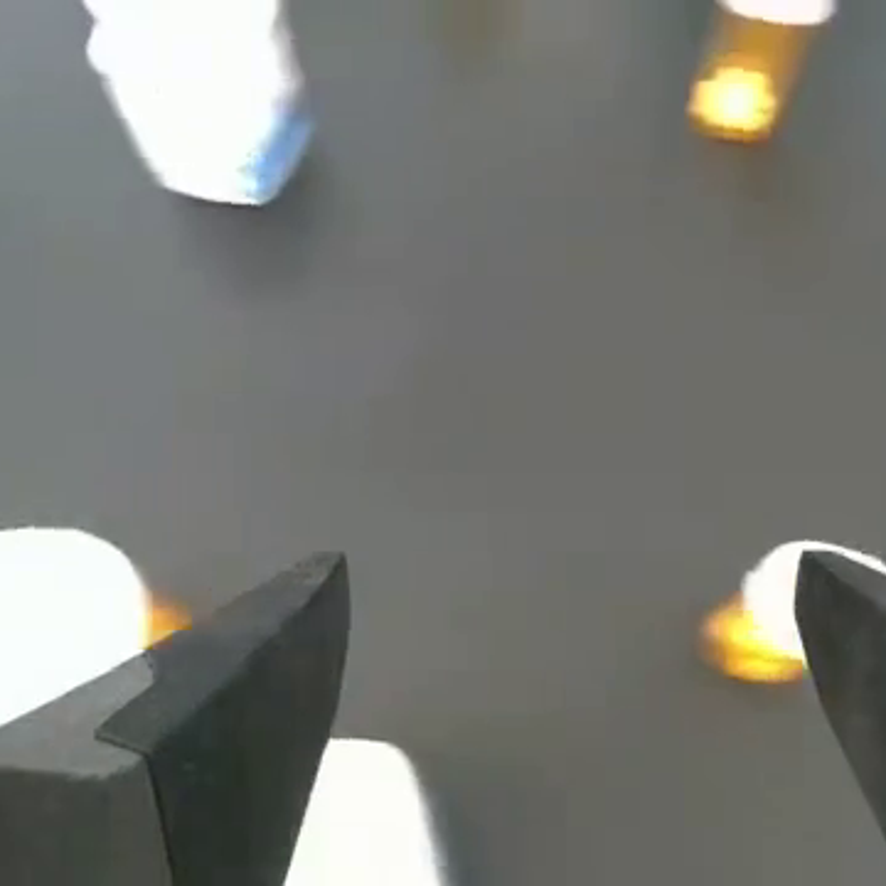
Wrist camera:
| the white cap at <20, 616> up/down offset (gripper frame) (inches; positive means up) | -1.5 |
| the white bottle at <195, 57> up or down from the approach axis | up |
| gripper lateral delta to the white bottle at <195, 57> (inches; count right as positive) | -4.1 |
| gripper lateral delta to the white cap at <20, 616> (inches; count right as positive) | -4.5 |
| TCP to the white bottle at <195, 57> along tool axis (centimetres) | 17.6 |
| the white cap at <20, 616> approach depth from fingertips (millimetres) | 54 |
